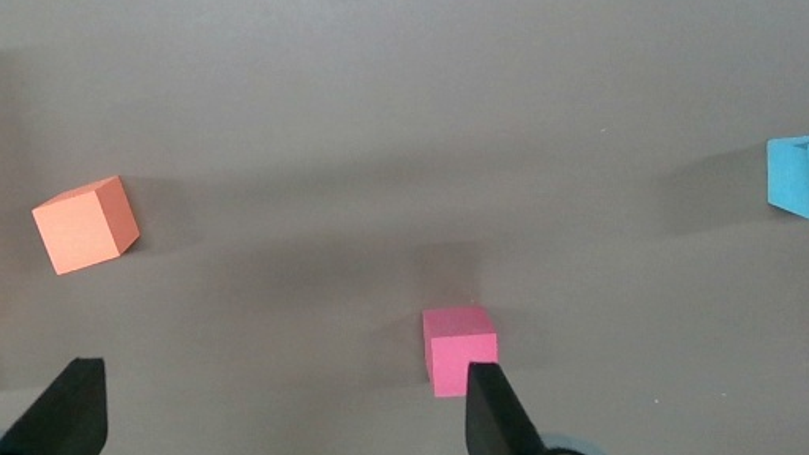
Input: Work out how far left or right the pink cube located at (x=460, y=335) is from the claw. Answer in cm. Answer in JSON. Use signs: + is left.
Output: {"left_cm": -12.7}
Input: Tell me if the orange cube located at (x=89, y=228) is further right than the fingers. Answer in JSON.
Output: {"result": false}
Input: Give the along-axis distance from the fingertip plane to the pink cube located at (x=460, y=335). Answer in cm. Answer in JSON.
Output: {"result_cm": 36.5}
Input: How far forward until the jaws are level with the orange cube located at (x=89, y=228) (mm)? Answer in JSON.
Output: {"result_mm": 359}
